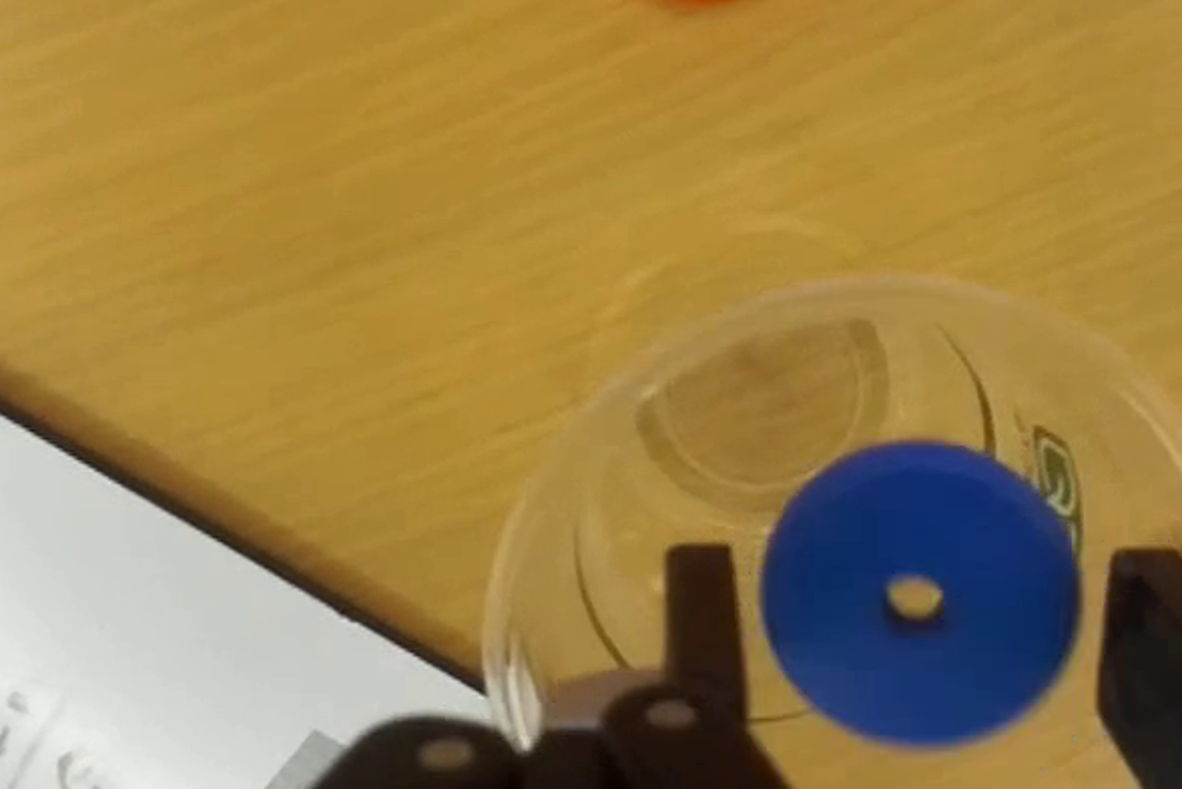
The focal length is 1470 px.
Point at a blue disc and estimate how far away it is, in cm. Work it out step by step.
Location: (920, 659)
Edges: (761, 594), (1078, 594)
Size in the image = 1078 - 761 = 317 px
True size ≈ 3.4 cm
Depth = focal length · true size / size in the image = 1470 · 3.4 / 317 = 15.8 cm
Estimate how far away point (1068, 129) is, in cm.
27.1
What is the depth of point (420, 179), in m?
0.269
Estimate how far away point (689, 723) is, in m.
0.124
